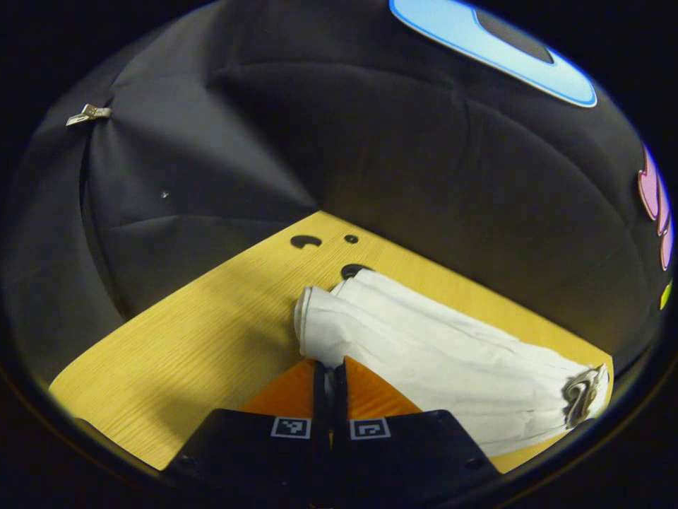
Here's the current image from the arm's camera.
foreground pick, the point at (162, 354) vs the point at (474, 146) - The point at (162, 354)
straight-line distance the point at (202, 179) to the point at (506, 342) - 53 centimetres
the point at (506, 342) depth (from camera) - 20 centimetres
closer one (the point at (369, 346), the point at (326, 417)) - The point at (326, 417)
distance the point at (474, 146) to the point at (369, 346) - 26 centimetres
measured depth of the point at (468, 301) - 29 centimetres
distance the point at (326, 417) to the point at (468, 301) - 29 centimetres
